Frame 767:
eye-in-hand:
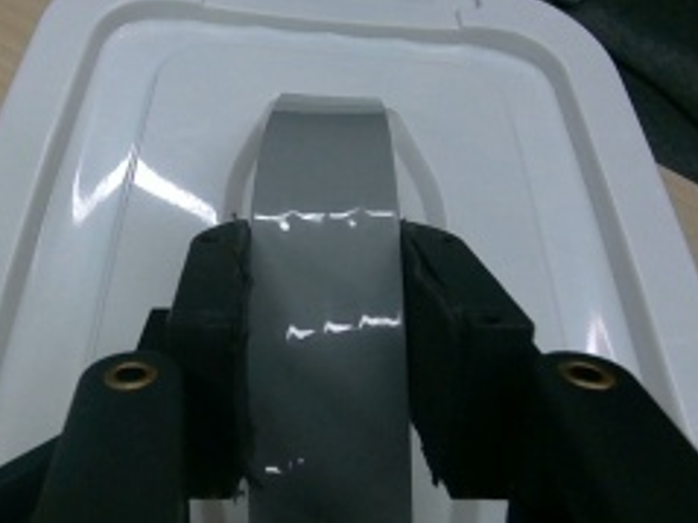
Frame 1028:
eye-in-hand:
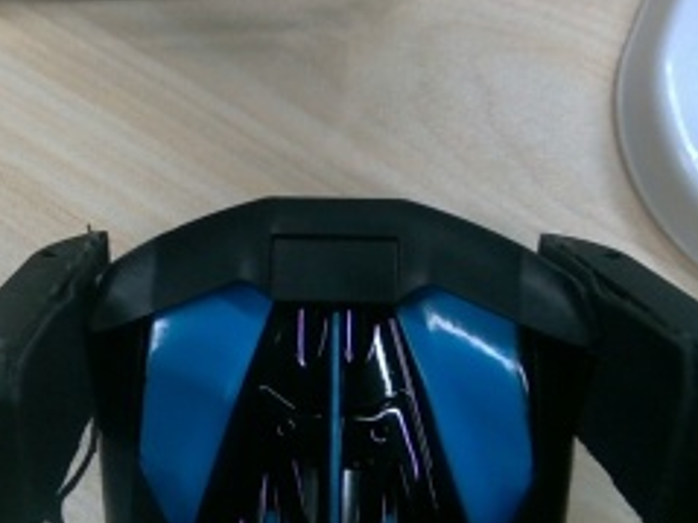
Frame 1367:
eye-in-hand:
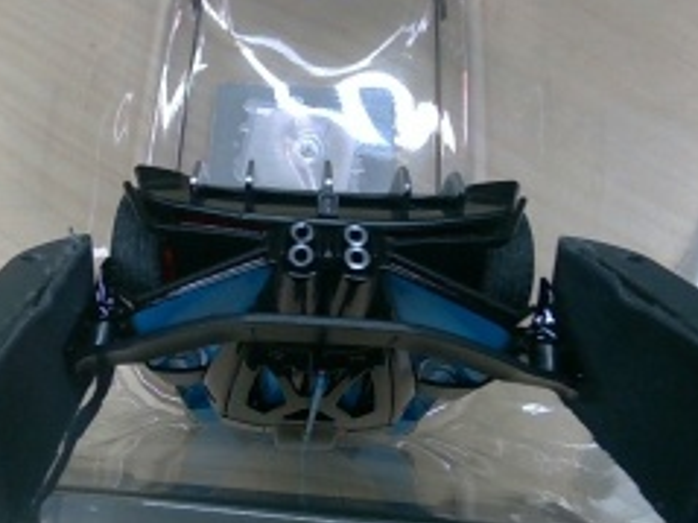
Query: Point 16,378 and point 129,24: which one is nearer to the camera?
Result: point 16,378
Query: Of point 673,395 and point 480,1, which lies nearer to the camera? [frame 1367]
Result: point 673,395
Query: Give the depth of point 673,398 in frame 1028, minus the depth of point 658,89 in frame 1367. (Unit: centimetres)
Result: -19.3
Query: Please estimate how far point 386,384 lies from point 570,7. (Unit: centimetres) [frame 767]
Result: 168.1
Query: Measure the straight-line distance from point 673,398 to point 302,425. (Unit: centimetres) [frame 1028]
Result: 3.9
